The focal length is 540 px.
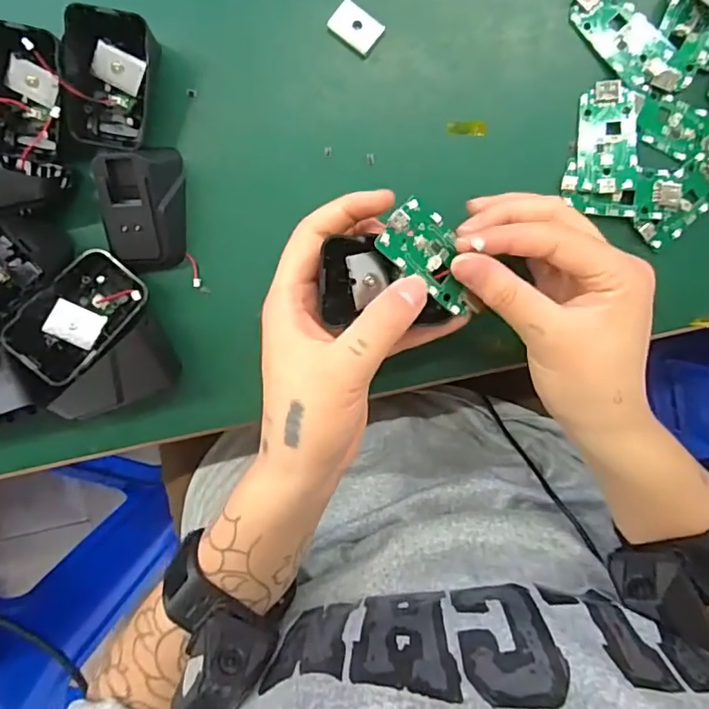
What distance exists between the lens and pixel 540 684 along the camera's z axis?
235mm

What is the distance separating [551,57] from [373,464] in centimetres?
28.8

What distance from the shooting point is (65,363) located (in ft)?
0.966

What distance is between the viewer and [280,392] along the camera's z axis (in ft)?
0.829

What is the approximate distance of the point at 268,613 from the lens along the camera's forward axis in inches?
12.29

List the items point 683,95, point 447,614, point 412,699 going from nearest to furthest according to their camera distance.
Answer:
point 412,699
point 447,614
point 683,95

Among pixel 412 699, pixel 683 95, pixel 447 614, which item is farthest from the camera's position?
pixel 683 95

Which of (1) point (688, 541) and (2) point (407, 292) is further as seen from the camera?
(1) point (688, 541)

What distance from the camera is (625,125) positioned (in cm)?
29.6

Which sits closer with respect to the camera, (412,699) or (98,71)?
(412,699)

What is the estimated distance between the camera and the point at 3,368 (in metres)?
0.297

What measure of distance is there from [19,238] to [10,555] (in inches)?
43.82

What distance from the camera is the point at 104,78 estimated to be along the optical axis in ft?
0.915

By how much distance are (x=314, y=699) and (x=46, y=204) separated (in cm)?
27.8

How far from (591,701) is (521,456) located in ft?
0.662

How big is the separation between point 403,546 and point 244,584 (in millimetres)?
99

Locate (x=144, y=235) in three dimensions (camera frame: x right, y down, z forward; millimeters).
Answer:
(-116, -67, 291)

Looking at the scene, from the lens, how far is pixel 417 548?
0.346 metres

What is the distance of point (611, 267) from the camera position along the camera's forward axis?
0.241m

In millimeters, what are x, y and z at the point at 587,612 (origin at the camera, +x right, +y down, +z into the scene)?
(106, 115, 266)

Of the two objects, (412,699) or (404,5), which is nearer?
(412,699)

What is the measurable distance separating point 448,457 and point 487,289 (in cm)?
20.7

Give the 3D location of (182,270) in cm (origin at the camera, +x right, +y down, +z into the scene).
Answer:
(-10.1, -5.1, 31.2)
